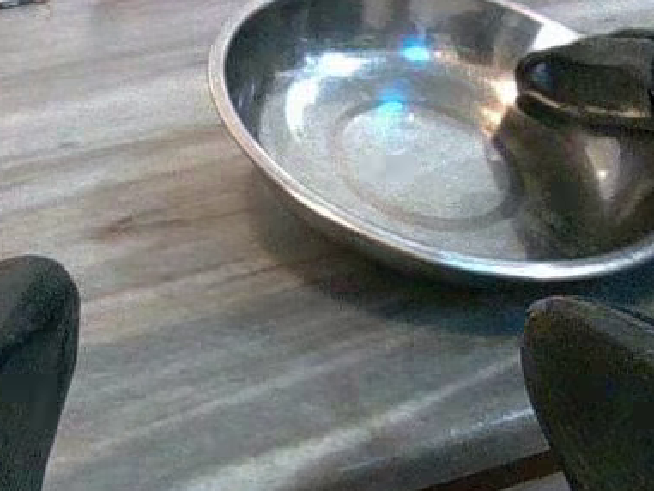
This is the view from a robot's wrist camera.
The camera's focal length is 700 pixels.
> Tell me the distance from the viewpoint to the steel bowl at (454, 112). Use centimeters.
Around 28.6 cm
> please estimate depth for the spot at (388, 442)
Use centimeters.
Around 16.1 cm
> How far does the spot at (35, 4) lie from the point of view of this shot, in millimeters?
Around 491 mm
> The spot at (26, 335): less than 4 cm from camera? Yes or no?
No
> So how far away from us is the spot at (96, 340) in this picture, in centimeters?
Around 18.2 cm
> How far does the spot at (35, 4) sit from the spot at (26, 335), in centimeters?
Around 49.1 cm
